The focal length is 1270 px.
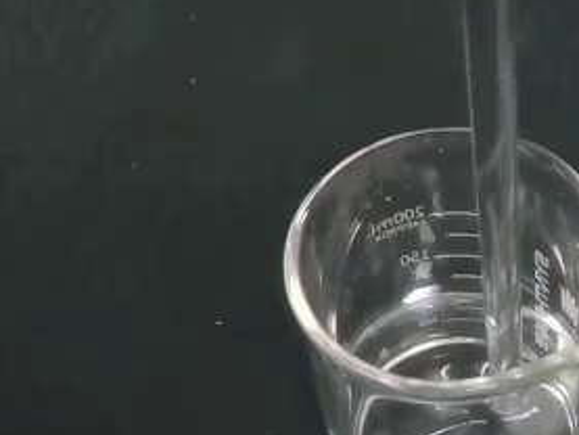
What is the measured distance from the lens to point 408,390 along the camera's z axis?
0.248 m

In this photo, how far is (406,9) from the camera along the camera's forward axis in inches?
17.78

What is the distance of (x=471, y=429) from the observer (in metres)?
0.260

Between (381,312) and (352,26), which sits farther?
(352,26)

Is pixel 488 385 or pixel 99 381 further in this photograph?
pixel 99 381

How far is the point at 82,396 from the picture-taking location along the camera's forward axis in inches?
14.69

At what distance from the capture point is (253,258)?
1.293 feet

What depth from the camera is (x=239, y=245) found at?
1.306 ft

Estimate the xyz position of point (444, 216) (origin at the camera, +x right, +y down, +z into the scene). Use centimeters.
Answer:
(3.7, 0.0, 30.4)

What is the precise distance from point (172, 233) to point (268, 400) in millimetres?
70

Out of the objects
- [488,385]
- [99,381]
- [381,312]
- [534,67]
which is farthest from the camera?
[534,67]

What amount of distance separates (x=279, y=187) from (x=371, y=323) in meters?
0.094

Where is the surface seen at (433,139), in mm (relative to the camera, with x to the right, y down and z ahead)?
(32, -18, 286)

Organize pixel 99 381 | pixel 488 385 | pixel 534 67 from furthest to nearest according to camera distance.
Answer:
pixel 534 67
pixel 99 381
pixel 488 385

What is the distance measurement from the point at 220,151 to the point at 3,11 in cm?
11.9

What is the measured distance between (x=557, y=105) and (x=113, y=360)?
16.3 cm

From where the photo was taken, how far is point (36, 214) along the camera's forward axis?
0.418 metres

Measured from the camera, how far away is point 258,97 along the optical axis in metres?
0.436

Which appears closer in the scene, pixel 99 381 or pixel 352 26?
pixel 99 381

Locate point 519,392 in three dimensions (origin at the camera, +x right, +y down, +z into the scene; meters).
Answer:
(0.044, 0.034, 0.251)

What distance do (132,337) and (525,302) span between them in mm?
123

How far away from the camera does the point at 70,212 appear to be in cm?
41.6

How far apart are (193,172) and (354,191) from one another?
0.460ft
